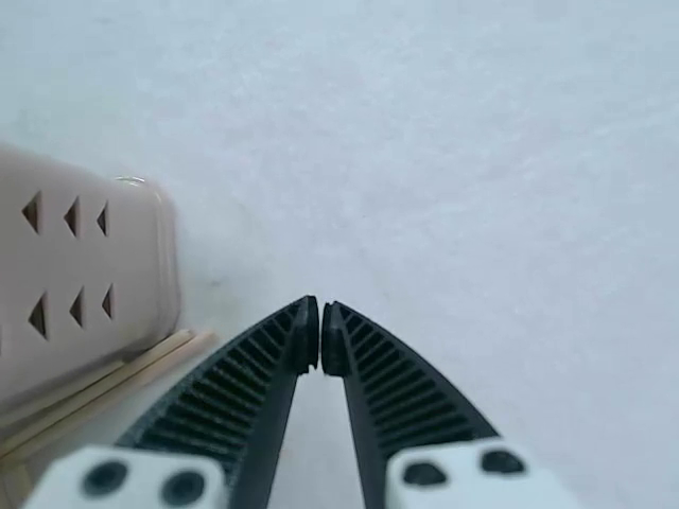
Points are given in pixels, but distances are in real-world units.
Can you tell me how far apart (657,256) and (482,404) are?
8.9 cm

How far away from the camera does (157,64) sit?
209mm

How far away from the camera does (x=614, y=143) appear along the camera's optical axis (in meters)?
0.190

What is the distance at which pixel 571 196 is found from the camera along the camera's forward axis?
191 millimetres

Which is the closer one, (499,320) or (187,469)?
(187,469)

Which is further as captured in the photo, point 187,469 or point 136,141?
point 136,141

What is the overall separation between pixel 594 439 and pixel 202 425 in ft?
0.549

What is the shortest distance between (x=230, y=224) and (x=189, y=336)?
2.00 inches

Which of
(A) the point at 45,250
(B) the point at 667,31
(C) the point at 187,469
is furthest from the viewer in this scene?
(B) the point at 667,31

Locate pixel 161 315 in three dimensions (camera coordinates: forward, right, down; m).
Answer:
(0.201, -0.072, 0.028)

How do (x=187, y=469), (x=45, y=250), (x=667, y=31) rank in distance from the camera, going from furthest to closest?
1. (x=667, y=31)
2. (x=45, y=250)
3. (x=187, y=469)

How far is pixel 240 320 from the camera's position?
0.204m

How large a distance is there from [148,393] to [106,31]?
0.521 feet

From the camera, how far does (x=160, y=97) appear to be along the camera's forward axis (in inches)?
8.22

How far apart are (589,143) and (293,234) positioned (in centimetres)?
12.3

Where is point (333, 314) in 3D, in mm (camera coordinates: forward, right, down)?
(129, 0, 18)

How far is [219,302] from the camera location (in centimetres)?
20.5

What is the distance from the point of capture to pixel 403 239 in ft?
0.648

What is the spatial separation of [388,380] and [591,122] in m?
0.149

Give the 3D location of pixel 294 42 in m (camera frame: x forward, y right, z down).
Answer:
(0.203, -0.017, -0.086)

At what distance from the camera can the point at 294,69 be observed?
20.3 centimetres

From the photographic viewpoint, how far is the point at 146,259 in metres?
0.189

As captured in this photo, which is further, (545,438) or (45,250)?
(545,438)
